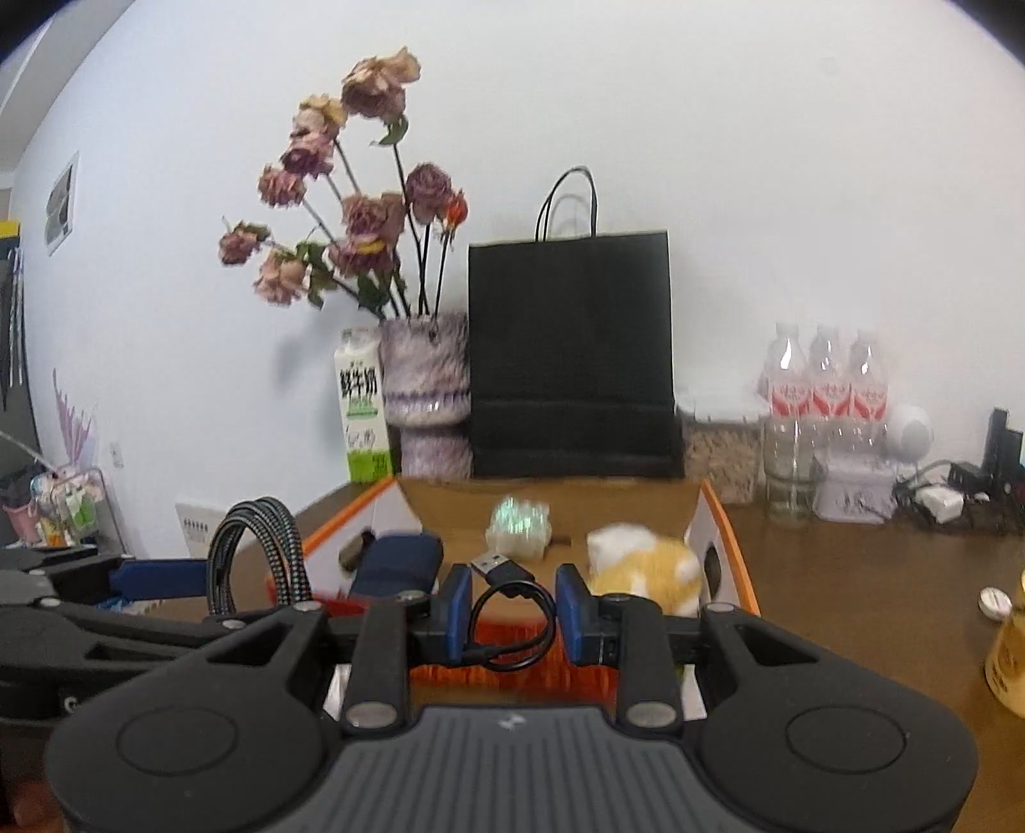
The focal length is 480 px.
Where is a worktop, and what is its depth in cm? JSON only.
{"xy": [865, 577], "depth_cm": 35.8}
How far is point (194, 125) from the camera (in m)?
0.73
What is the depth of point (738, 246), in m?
0.54
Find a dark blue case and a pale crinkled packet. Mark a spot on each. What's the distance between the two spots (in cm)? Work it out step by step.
Dark blue case: at (401, 564), depth ≈ 37.8 cm
Pale crinkled packet: at (519, 523), depth ≈ 43.8 cm
Difference across the image ≈ 10.2 cm
Depth difference = 43.8 − 37.8 = 6.0 cm
Straight-line distance = √(difference across the image² + depth difference²) = √(10.2² + 6.0²) = 11.8 cm
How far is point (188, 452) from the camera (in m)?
1.02
